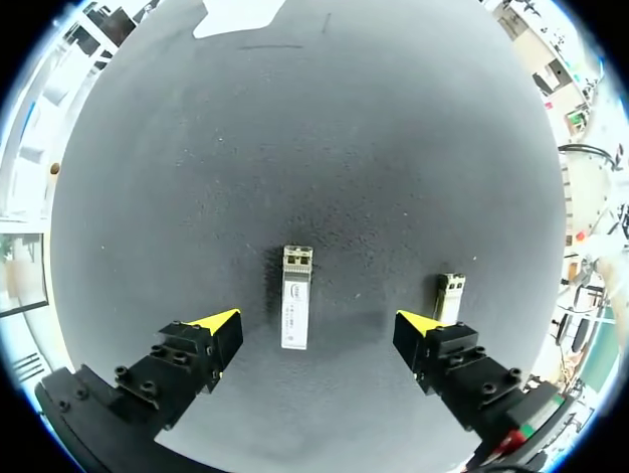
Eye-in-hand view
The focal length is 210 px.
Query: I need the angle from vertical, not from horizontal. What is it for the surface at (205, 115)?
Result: About 90 deg
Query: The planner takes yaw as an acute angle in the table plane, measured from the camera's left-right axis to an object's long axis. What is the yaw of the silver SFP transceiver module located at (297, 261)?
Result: About 86 deg
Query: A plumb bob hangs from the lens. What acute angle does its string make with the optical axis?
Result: About 1 deg
